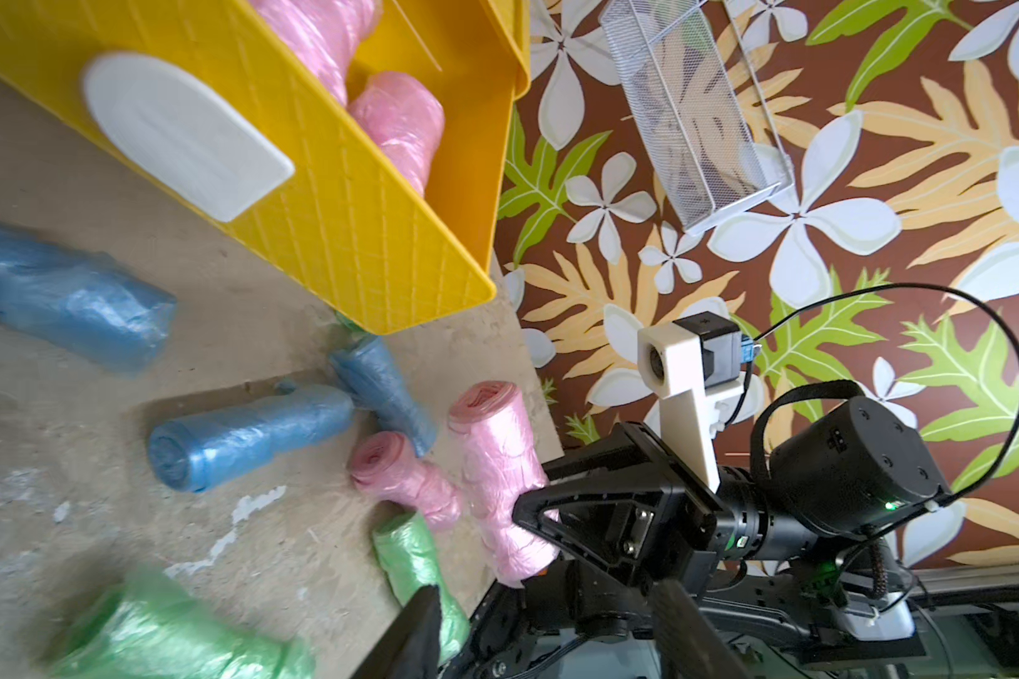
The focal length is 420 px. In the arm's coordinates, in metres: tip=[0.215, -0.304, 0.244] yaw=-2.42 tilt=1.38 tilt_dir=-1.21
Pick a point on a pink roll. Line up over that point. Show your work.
Pink roll: at (397, 111)
Where the gripper would land: (110, 667)
Error right in the picture ≈ -0.061 m (measured in the arm's xy plane; from this camera angle, the point appears right of the landing spot)
Error up in the picture ≈ 0.179 m
Picture right, in the arm's axes = (cos(yaw), sin(yaw)) = (cos(-2.42), sin(-2.42)) = (-0.751, -0.661)
Picture up, in the arm's axes = (-sin(yaw), cos(yaw)) = (0.661, -0.751)
Move = error right × picture right + error up × picture up = -0.061 × (-0.751, -0.661) + 0.179 × (0.661, -0.751) = (0.164, -0.094) m
Goal = tip + move = (0.215, -0.304) + (0.164, -0.094) = (0.379, -0.398) m
Length of the move = √(0.164² + (-0.094)²) = 0.189 m
Lined up before moving (within 0.02 m)? 0.189 ≥ 0.02, so no
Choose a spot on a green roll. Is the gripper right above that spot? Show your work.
Green roll: at (151, 648)
Where the gripper would land: (110, 667)
Error right in the picture ≈ 0.009 m
Error up in the picture ≈ 0.008 m
Picture right, in the arm's axes = (cos(yaw), sin(yaw)) = (cos(-2.42), sin(-2.42)) = (-0.751, -0.661)
Picture up, in the arm's axes = (-sin(yaw), cos(yaw)) = (0.661, -0.751)
Move = error right × picture right + error up × picture up = 0.009 × (-0.751, -0.661) + 0.008 × (0.661, -0.751) = (-0.001, -0.012) m
Goal = tip + move = (0.215, -0.304) + (-0.001, -0.012) = (0.214, -0.316) m
Length of the move = √((-0.001)² + (-0.012)²) = 0.012 m
Lined up (within 0.02 m)? 0.012 < 0.02, so yes
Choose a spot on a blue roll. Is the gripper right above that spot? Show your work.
Blue roll: at (205, 449)
Where the gripper would land: (110, 667)
Error right in the picture ≈ -0.013 m (measured in the arm's xy plane; from this camera angle, the point appears right of the landing spot)
Error up in the picture ≈ 0.086 m
Picture right, in the arm's axes = (cos(yaw), sin(yaw)) = (cos(-2.42), sin(-2.42)) = (-0.751, -0.661)
Picture up, in the arm's axes = (-sin(yaw), cos(yaw)) = (0.661, -0.751)
Move = error right × picture right + error up × picture up = -0.013 × (-0.751, -0.661) + 0.086 × (0.661, -0.751) = (0.067, -0.056) m
Goal = tip + move = (0.215, -0.304) + (0.067, -0.056) = (0.282, -0.360) m
Length of the move = √(0.067² + (-0.056)²) = 0.087 m
Lined up (within 0.02 m)? 0.087 ≥ 0.02, so no
